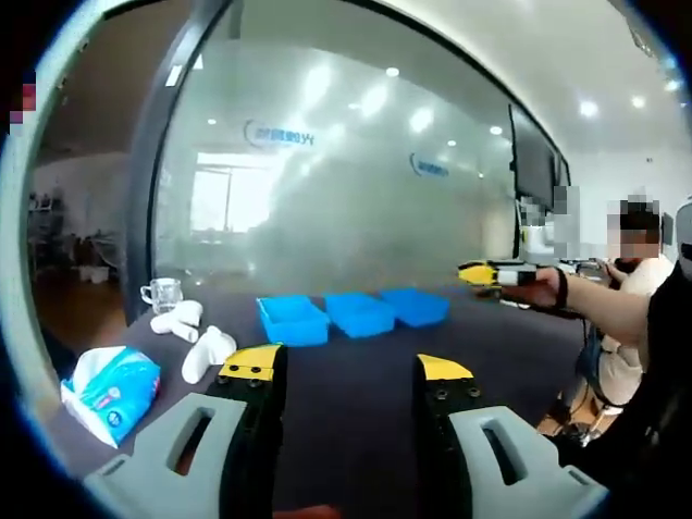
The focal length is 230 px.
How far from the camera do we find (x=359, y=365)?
1.171 feet

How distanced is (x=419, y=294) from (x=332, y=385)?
1.449 ft

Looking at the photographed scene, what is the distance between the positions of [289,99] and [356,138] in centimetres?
28.4

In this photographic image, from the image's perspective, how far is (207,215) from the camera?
60.6cm

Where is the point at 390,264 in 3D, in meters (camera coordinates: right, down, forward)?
(0.171, 0.021, 0.888)

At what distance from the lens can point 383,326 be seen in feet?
1.60

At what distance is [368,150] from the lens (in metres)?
0.79

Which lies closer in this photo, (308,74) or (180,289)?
(180,289)

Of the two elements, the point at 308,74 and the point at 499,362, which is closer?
the point at 499,362

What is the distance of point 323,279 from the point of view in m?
0.79

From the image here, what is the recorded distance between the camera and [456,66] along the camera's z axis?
3.075ft

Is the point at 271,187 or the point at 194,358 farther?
the point at 271,187

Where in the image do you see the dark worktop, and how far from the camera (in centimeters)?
(355, 380), 31.2 centimeters

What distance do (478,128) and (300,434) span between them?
152.0cm

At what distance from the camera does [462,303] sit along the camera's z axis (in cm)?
72.3

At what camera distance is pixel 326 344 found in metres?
0.43

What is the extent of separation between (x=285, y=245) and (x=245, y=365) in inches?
25.94

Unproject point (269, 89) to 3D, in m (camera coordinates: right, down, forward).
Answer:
(-0.269, -0.578, 0.604)
